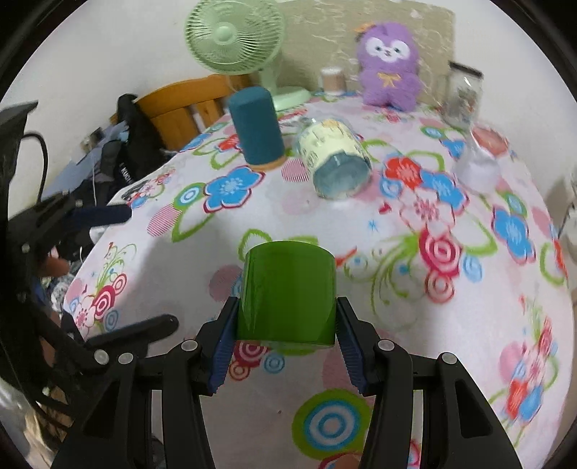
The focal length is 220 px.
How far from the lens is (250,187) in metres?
0.269

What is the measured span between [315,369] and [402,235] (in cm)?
13.9

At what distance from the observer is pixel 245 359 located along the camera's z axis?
15.0cm

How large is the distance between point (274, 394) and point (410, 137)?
1.248 feet

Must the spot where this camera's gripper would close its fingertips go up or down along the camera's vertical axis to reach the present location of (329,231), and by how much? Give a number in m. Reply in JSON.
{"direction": "up", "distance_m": 0.051}

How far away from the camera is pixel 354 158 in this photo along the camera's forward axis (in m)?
0.185

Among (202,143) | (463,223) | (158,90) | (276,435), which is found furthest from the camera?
(158,90)

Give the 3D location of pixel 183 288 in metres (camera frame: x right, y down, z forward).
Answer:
(-0.101, 0.041, 0.198)

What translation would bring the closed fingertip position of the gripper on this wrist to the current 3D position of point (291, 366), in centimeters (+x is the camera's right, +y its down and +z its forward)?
(0.2, 4.9, 1.2)

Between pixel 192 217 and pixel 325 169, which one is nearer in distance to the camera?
pixel 325 169

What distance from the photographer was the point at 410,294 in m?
0.154

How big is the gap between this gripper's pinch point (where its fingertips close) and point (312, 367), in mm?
52

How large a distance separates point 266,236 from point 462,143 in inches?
14.73

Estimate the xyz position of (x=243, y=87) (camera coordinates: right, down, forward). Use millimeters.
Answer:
(-126, -459, 512)

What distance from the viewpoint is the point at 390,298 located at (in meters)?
0.157

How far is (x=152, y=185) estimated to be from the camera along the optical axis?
33.9cm

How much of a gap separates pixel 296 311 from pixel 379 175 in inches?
8.42

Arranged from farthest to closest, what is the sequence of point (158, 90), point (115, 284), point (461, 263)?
point (158, 90) > point (115, 284) > point (461, 263)

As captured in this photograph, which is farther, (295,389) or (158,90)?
(158,90)

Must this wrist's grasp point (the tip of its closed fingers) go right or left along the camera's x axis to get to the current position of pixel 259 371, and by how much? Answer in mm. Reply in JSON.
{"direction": "left", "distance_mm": 21}

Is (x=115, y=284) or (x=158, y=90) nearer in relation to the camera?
(x=115, y=284)

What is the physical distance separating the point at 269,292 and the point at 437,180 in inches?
9.89

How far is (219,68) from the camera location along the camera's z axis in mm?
340

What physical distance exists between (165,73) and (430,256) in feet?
3.178

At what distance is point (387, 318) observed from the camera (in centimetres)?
14.8

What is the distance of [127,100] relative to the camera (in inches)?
23.90

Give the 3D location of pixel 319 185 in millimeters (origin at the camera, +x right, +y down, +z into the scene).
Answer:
(32, -60, 212)
